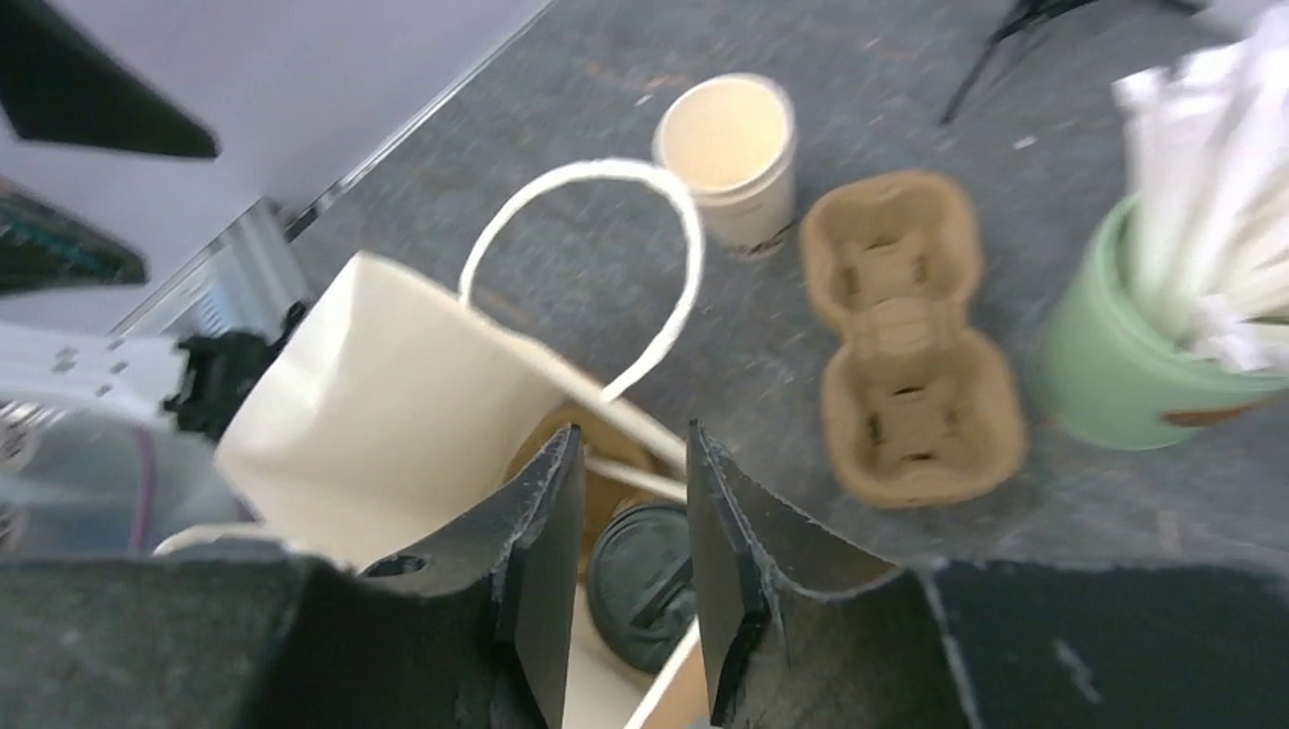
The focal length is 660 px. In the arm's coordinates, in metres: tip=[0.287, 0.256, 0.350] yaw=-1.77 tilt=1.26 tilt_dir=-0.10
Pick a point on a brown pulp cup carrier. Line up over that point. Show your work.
Brown pulp cup carrier: pixel (920, 409)
Going straight down, the gripper lands at: (786, 556)
Offset right in the image: about 0.095 m
Offset up in the image: about 0.087 m
Image right, in the arm's axes = (cos(yaw), sin(yaw)) = (cos(-1.77), sin(-1.77)) = (-0.198, -0.980)
Image up, in the arm's axes = (-sin(yaw), cos(yaw)) = (0.980, -0.198)
Move = offset right * image right + offset up * image up = 0.095 * (-0.198, -0.980) + 0.087 * (0.980, -0.198) = (0.066, -0.110) m
New position = tip + move = (0.287, 0.256) + (0.066, -0.110) = (0.353, 0.146) m
Distance to move = sqrt(0.066^2 + (-0.110)^2) = 0.128 m
Lined up already (within 0.02 m)? 0.128 >= 0.02, so no
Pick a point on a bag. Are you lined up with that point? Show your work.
Bag: pixel (405, 394)
Going straight down, the gripper lands at: (786, 556)
Offset right in the image: about -0.176 m
Offset up in the image: about 0.073 m
Image right, in the arm's axes = (cos(yaw), sin(yaw)) = (cos(-1.77), sin(-1.77)) = (-0.198, -0.980)
Image up, in the arm's axes = (-sin(yaw), cos(yaw)) = (0.980, -0.198)
Move = offset right * image right + offset up * image up = -0.176 * (-0.198, -0.980) + 0.073 * (0.980, -0.198) = (0.106, 0.158) m
New position = tip + move = (0.287, 0.256) + (0.106, 0.158) = (0.393, 0.414) m
Distance to move = sqrt(0.106^2 + 0.158^2) = 0.190 m
Lined up (within 0.02 m)? 0.190 >= 0.02, so no
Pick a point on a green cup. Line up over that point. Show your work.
Green cup: pixel (1130, 391)
Going straight down, the gripper lands at: (786, 556)
Offset right in the image: about 0.187 m
Offset up in the image: about 0.068 m
Image right, in the arm's axes = (cos(yaw), sin(yaw)) = (cos(-1.77), sin(-1.77)) = (-0.198, -0.980)
Image up, in the arm's axes = (-sin(yaw), cos(yaw)) = (0.980, -0.198)
Move = offset right * image right + offset up * image up = 0.187 * (-0.198, -0.980) + 0.068 * (0.980, -0.198) = (0.030, -0.197) m
New position = tip + move = (0.287, 0.256) + (0.030, -0.197) = (0.317, 0.059) m
Distance to move = sqrt(0.030^2 + (-0.197)^2) = 0.199 m
Lined up already (within 0.02 m)? 0.199 >= 0.02, so no
